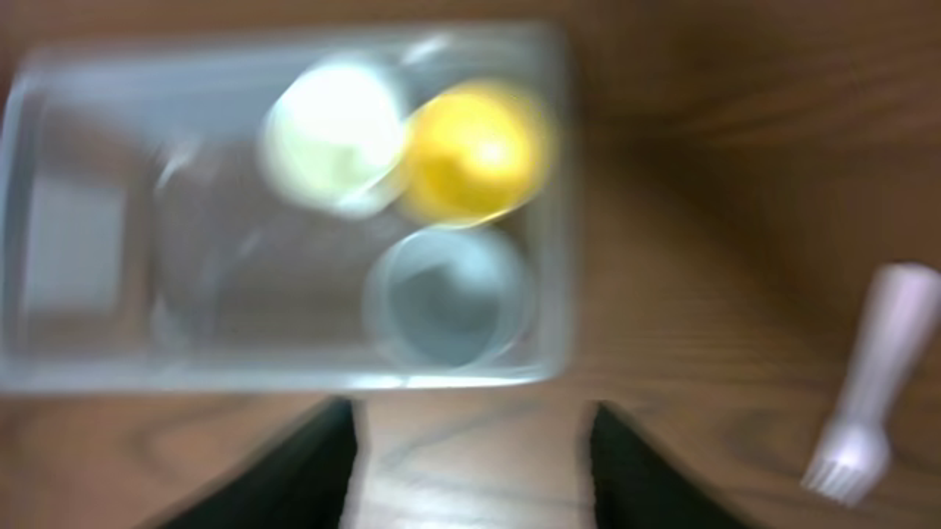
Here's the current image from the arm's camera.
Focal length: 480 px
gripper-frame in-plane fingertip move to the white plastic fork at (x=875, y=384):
right by 26.2 cm / down by 12.6 cm
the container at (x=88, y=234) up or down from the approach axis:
down
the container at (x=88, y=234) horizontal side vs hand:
left
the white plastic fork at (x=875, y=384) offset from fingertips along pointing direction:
17.4 cm
